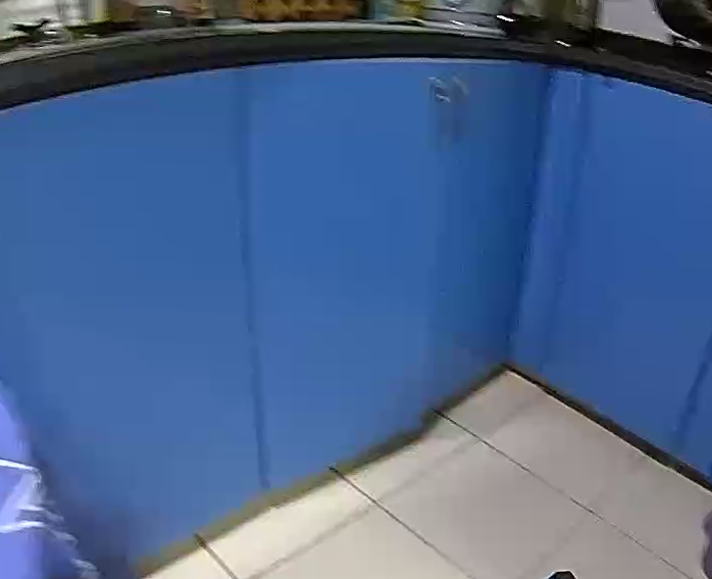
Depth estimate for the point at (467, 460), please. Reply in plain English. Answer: About 47.6 inches.
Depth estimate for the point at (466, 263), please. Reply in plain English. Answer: About 47.0 inches.
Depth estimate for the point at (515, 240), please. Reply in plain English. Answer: About 51.4 inches.
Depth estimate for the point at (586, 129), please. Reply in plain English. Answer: About 46.1 inches.
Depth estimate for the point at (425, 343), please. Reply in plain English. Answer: About 46.6 inches.
